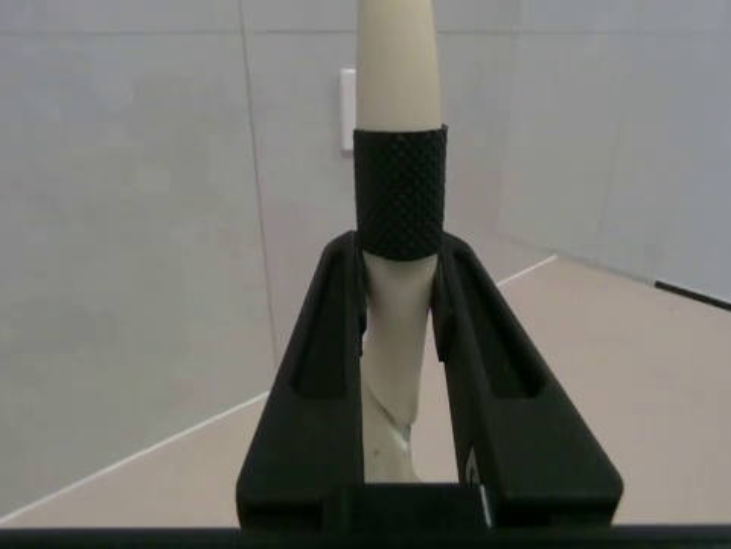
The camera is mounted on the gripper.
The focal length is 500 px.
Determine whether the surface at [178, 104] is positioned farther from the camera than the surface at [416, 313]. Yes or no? Yes.
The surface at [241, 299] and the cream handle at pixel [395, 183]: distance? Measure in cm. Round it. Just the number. 39
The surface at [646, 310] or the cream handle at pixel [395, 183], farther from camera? surface at [646, 310]
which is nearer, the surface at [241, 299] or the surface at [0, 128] surface at [0, 128]
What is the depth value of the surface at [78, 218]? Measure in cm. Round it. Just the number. 35
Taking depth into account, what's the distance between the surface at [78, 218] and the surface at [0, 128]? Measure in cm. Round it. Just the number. 7
